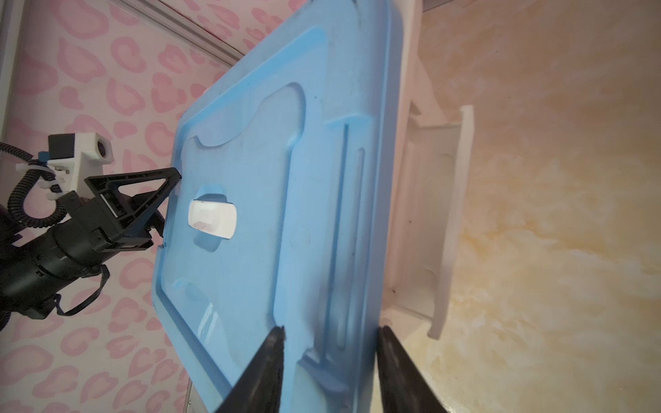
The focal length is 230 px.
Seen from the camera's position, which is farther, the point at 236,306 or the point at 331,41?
the point at 236,306

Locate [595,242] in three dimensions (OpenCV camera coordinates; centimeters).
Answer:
(19.2, 2.3, 16.6)

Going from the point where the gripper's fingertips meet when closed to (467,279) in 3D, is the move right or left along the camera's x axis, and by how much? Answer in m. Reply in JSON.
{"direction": "right", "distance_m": 0.134}

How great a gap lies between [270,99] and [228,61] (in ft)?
1.786

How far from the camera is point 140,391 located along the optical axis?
592mm

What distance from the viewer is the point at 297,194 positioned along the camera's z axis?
120 mm

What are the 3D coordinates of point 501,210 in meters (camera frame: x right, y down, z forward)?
(0.156, 0.002, 0.209)

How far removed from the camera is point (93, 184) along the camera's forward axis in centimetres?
23.8

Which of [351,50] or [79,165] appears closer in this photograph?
[351,50]

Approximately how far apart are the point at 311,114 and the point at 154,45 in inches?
22.99

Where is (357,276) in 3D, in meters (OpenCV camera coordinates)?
(0.011, 0.024, 0.086)

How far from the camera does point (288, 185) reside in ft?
0.416

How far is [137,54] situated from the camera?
474mm

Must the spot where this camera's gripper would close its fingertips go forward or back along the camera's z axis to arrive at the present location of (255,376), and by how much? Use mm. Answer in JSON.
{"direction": "back", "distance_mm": 27}

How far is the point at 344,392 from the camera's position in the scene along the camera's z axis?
8.3cm

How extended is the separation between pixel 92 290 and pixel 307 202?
64.8cm

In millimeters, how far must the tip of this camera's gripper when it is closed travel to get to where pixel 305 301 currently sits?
17

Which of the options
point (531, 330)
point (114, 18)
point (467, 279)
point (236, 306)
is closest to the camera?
point (236, 306)

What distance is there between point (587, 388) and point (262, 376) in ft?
0.758

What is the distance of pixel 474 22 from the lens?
9.73 inches

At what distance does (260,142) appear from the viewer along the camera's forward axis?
0.151m

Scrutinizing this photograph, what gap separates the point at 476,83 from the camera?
23.8 cm

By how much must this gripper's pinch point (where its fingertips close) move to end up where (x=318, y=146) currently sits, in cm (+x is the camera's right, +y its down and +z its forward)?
(-0.4, -7.8, 1.7)

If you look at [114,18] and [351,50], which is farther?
[114,18]

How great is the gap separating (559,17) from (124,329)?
87.3cm

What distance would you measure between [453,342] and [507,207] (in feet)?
0.424

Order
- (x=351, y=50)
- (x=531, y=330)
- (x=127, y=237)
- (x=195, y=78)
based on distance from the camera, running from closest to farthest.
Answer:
(x=351, y=50) → (x=531, y=330) → (x=127, y=237) → (x=195, y=78)
